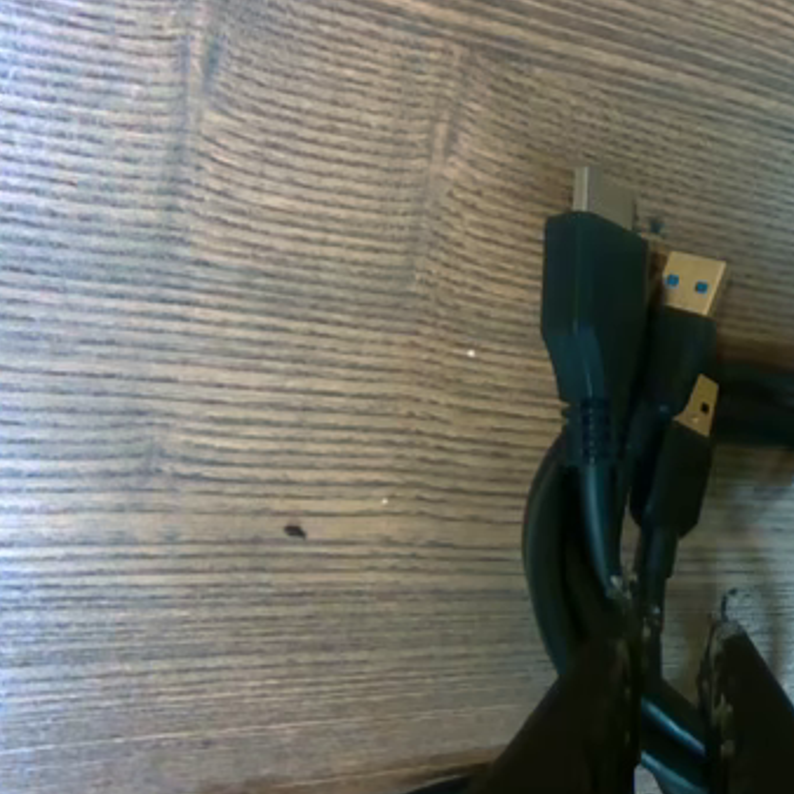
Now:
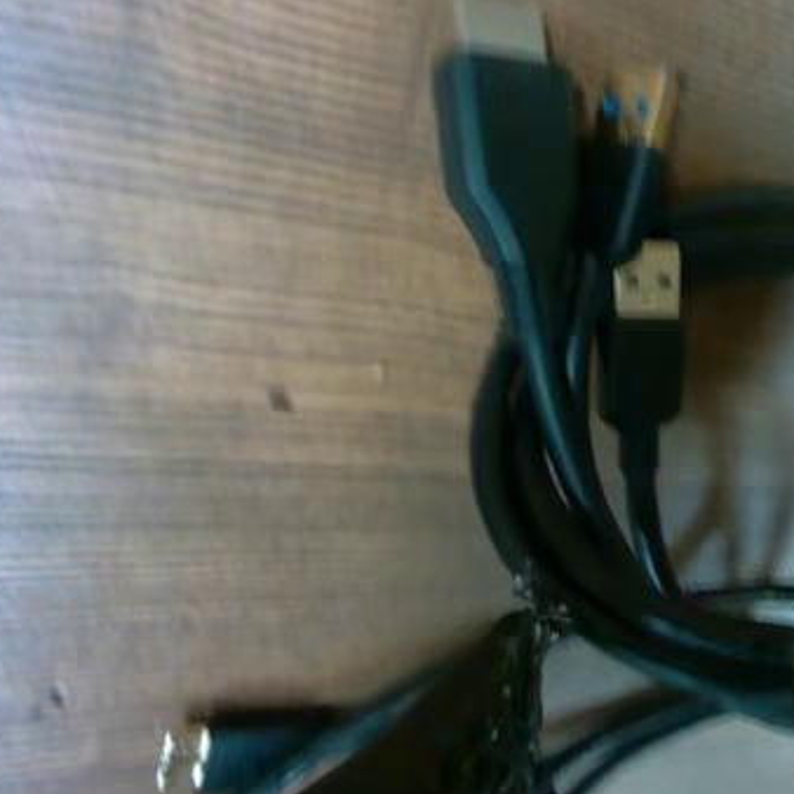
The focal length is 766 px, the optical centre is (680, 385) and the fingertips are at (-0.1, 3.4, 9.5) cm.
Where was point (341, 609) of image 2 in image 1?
[352, 722]
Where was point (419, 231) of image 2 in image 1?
[420, 377]
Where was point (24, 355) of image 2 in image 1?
[66, 499]
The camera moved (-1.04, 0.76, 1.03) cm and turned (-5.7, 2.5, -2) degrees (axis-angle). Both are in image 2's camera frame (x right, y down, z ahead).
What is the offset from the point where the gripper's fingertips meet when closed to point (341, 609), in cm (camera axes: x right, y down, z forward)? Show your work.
Match in image 1: (352, 722)
Lens distortion: small, but there's too little parallax to triangulate reliably
Estimated depth: about 14.9 cm
Right of the camera = (x - centre x) * depth / focal length = (341 - 680) * 14.9 / 766 = -6.6 cm
Down from the camera = (y - centre y) * depth / focal length = (609 - 385) * 14.9 / 766 = 4.4 cm
Offset = (right, down, depth) - fingertips = (-6.6, 4.4, 14.9) - (-0.1, 3.4, 9.5) = (-6.5, 1.0, 5.4) cm
Between the fingers? no
